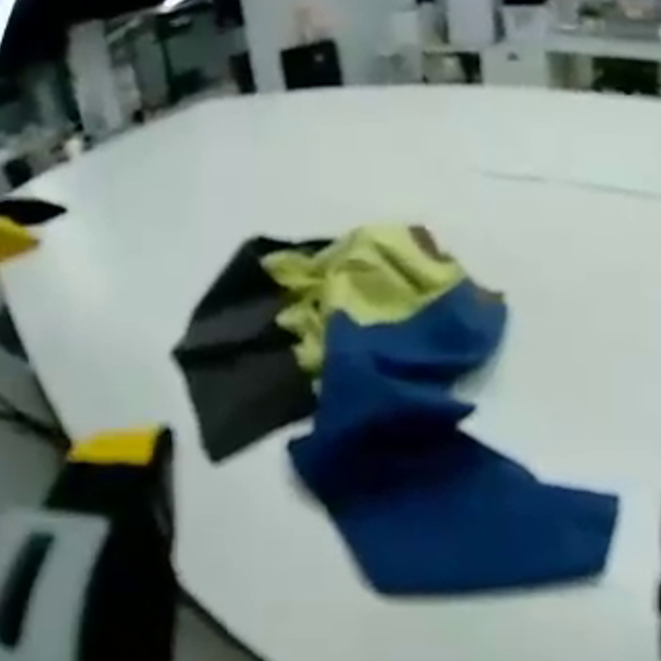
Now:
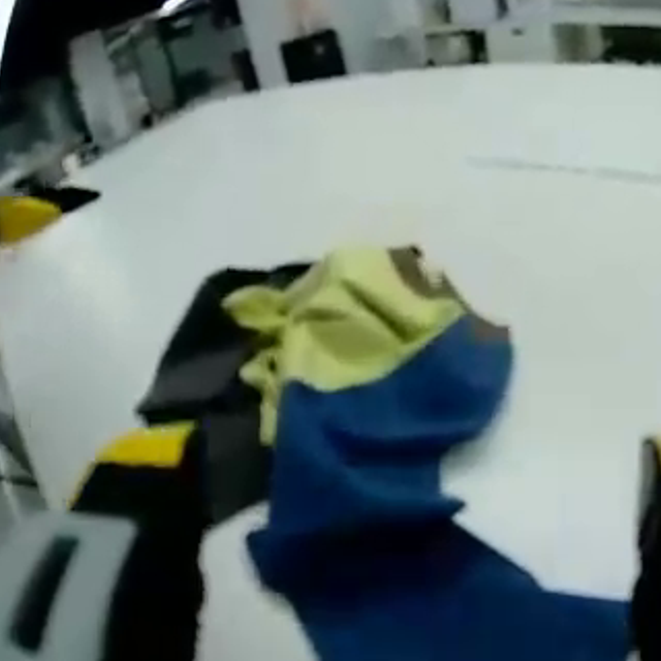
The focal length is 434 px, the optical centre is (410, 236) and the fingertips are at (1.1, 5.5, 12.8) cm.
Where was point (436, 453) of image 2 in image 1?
[448, 378]
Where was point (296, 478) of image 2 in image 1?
[340, 386]
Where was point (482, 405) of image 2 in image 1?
[482, 345]
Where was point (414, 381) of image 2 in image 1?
[429, 323]
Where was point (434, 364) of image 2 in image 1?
[445, 312]
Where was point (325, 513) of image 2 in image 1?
[365, 409]
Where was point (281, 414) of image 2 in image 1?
[327, 340]
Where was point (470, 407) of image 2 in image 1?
[473, 345]
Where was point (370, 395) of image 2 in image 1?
[396, 330]
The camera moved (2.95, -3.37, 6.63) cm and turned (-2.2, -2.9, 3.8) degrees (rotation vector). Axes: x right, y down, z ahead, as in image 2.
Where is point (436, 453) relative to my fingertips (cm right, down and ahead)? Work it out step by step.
Same point in image 1: (448, 378)
Lens distortion: too large to triangulate
Estimated depth: about 20.9 cm
Right of the camera: about 1.4 cm
Down from the camera: about 11.5 cm
From the fingertips = (right, down, depth) - fingertips = (1.4, 11.5, 20.9) - (1.1, 5.5, 12.8) = (0.3, 6.0, 8.1) cm
Between the fingers? no
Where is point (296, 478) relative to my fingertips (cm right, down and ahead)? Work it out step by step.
Same point in image 1: (340, 386)
Lens distortion: too large to triangulate
Estimated depth: about 16.7 cm
Right of the camera: about -5.1 cm
Down from the camera: about 10.8 cm
From the fingertips = (right, down, depth) - fingertips = (-5.1, 10.8, 16.7) - (1.1, 5.5, 12.8) = (-6.2, 5.3, 3.9) cm
Between the fingers? no
